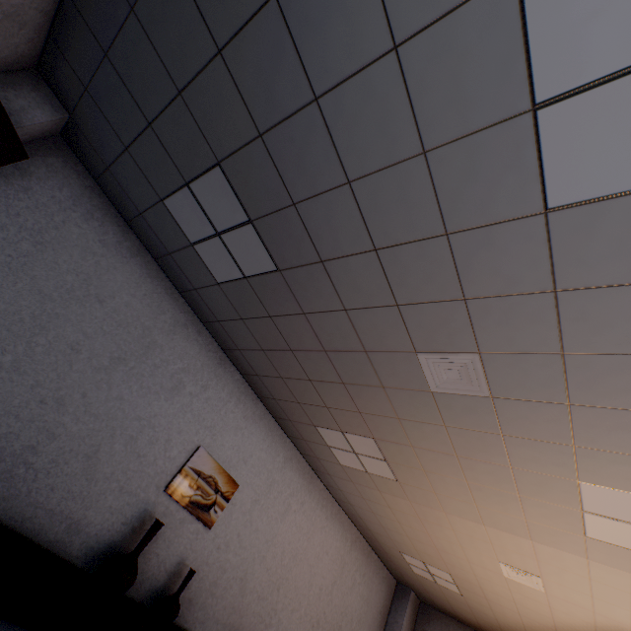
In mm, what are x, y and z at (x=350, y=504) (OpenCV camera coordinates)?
(675, 3642, 6086)

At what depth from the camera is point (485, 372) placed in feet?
8.18

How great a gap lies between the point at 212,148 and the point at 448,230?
185cm

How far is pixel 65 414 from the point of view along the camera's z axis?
3.17m

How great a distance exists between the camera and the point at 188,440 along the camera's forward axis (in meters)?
4.12

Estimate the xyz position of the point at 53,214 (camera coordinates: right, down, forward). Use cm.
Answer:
(-265, -102, 319)

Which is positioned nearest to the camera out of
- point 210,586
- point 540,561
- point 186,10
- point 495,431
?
point 186,10

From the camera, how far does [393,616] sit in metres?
7.56

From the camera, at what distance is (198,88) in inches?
85.7

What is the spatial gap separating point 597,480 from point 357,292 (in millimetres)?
2544

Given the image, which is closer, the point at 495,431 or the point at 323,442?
the point at 495,431

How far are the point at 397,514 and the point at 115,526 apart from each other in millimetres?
4087

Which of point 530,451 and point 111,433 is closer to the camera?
point 530,451

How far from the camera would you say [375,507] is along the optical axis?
18.2 feet

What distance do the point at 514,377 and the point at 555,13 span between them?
2.09m

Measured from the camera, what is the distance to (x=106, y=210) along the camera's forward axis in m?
3.56

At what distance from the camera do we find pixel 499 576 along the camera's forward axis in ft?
15.7

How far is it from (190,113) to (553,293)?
2746 millimetres

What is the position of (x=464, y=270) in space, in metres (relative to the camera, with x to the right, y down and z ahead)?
(0.97, -0.29, 2.06)

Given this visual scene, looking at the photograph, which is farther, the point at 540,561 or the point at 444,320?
the point at 540,561

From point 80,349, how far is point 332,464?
4.00 m

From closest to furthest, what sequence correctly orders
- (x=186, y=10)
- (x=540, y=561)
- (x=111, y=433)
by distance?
(x=186, y=10) → (x=111, y=433) → (x=540, y=561)

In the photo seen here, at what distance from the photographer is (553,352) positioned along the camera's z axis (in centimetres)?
211
